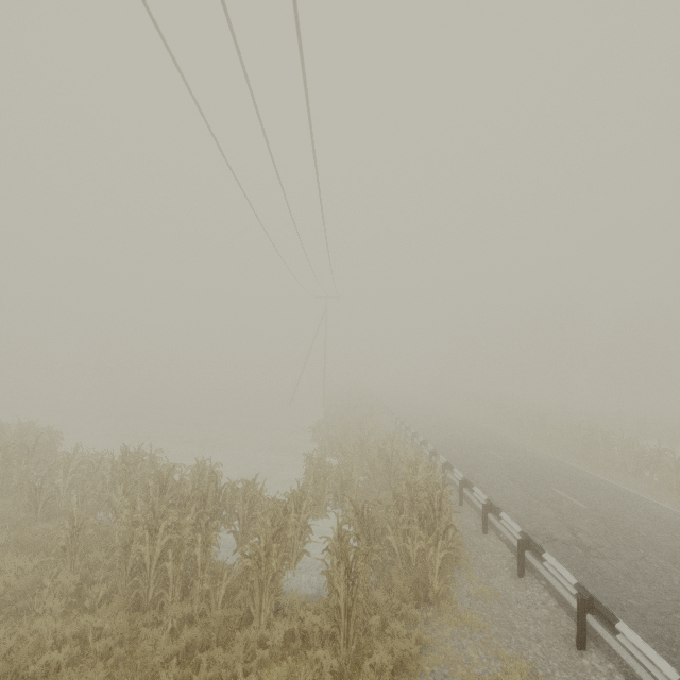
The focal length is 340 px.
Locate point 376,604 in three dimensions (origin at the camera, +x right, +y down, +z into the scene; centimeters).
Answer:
(73, 523, 673)

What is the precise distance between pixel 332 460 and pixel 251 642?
12.6 metres

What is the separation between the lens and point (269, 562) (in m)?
6.39

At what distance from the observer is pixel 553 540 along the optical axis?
9469mm

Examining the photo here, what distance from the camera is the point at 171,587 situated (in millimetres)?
6602

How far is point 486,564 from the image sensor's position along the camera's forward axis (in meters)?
8.52

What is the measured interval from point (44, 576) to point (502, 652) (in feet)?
28.6

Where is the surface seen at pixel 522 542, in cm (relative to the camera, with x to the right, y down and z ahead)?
(433, 481, 808)

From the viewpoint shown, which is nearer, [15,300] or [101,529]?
[101,529]

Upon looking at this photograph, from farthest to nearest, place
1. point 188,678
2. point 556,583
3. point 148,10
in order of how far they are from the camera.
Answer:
point 556,583 → point 148,10 → point 188,678

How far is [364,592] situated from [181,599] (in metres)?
3.73

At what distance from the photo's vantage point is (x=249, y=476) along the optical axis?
16203mm

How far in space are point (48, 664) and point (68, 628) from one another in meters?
0.45

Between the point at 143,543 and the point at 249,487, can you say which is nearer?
the point at 143,543

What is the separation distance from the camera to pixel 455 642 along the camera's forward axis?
6.07 metres

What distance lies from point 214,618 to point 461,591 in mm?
5144

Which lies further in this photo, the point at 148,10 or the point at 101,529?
the point at 101,529

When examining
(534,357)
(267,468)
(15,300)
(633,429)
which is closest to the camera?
(267,468)

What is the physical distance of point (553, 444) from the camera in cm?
2236

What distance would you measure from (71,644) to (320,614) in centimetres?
413

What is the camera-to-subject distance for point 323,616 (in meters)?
6.07
